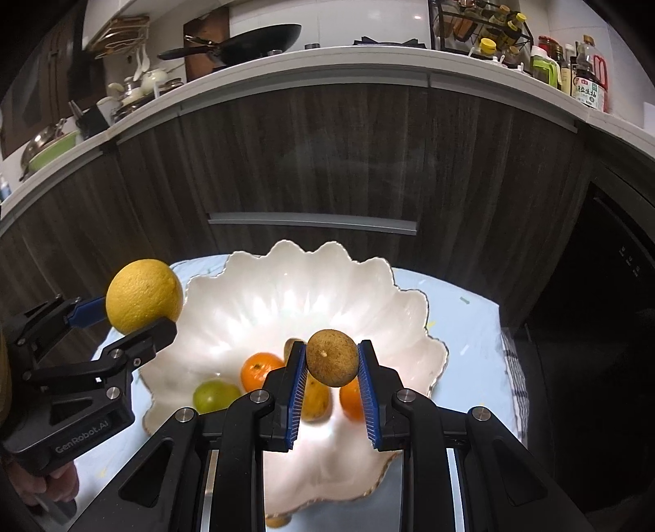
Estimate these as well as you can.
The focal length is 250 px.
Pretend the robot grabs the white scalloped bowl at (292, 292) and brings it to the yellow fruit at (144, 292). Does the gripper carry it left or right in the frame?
Left.
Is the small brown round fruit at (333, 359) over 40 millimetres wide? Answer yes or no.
No.
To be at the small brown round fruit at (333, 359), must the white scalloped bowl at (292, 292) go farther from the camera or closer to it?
Closer.
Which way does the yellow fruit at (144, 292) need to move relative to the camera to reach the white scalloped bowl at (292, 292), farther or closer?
Farther.
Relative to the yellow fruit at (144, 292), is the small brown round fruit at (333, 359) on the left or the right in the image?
Right.
